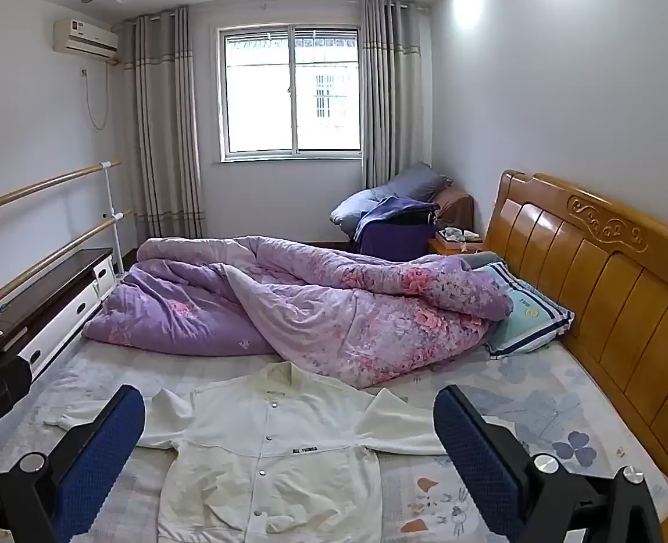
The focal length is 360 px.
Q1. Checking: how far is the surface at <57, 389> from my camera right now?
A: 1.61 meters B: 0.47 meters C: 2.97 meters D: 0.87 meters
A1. D

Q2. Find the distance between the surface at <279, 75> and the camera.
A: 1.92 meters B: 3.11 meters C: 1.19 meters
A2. B

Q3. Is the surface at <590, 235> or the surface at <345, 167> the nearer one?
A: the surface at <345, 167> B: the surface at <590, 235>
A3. B

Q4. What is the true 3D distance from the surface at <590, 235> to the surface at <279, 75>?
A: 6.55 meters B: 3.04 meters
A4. B

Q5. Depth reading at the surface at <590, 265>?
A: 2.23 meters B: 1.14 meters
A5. B

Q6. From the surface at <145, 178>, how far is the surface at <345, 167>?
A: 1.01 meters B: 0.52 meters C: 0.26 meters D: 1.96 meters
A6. D

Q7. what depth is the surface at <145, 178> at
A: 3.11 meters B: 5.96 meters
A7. A

